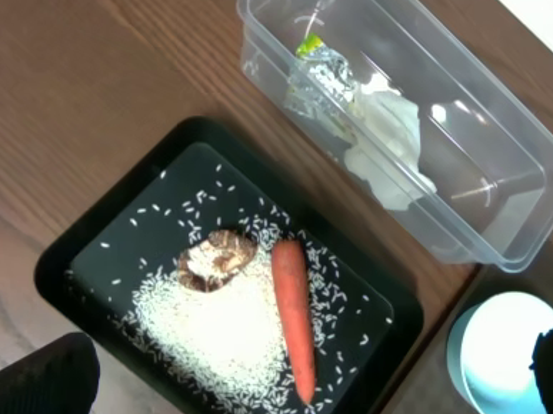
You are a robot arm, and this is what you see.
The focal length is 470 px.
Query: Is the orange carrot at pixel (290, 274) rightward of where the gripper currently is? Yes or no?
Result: no
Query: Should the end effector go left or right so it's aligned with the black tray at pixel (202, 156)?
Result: Going by the photo, left.
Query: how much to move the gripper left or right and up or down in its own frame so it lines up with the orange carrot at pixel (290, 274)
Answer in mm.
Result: Move the gripper 23 mm to the left and 162 mm down.
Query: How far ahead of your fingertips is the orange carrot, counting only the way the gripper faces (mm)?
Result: It's 247 mm.
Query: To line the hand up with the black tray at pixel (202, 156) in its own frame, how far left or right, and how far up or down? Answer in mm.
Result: Aligning the claw with the black tray at pixel (202, 156) in the gripper's frame takes 104 mm to the left and 84 mm down.
